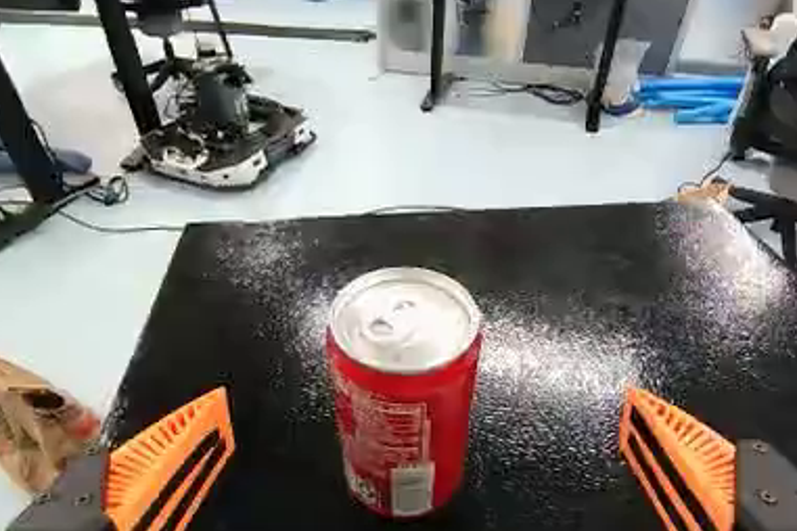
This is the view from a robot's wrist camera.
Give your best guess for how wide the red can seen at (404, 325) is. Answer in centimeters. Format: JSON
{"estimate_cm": 4.9}
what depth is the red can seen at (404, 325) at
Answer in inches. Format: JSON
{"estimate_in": 7.0}
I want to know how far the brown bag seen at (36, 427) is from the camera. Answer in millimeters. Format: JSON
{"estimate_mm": 858}
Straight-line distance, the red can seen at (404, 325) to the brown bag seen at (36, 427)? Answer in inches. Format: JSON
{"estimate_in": 38.3}
